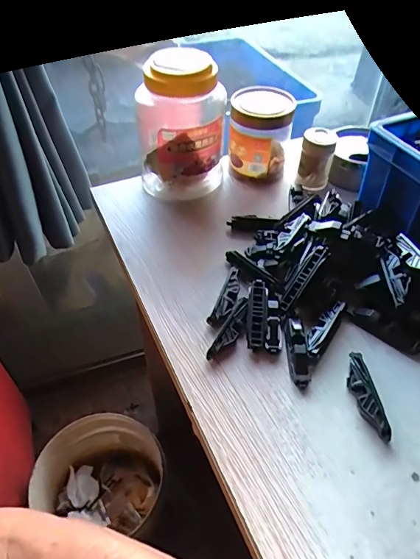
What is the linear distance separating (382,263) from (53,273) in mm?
1033

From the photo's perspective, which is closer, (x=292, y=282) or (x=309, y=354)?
(x=309, y=354)

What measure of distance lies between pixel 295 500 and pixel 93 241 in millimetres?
1105

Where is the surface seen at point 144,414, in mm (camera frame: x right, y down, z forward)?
(-186, 382, 1174)

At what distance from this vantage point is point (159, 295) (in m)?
0.474

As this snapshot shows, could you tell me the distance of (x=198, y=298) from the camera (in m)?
0.455

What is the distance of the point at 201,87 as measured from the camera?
49.8cm

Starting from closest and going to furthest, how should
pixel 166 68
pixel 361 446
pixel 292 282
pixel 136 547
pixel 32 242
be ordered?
pixel 136 547
pixel 361 446
pixel 292 282
pixel 166 68
pixel 32 242

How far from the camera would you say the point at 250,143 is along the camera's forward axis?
565mm

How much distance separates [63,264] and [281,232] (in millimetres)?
914

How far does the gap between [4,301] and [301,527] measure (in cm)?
108.1

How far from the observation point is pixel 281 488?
326 millimetres

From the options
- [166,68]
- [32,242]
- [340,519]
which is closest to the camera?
[340,519]

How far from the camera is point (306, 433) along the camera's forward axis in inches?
14.02

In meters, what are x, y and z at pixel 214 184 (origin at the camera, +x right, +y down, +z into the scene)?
(0.006, -0.138, 0.607)

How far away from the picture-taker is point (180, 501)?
107.6cm

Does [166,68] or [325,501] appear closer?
[325,501]

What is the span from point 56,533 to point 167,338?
7.67 inches

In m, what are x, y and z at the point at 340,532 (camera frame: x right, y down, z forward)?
(0.096, 0.186, 0.305)

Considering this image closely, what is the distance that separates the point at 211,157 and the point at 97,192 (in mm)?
162

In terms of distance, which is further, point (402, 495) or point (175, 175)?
point (175, 175)

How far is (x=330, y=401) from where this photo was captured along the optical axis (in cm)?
37.4

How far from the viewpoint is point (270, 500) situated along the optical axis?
1.049ft
